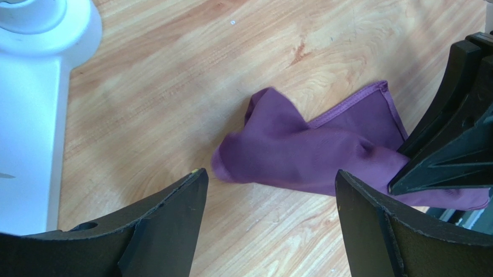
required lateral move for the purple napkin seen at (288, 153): right
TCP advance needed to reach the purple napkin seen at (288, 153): 1.3 inches
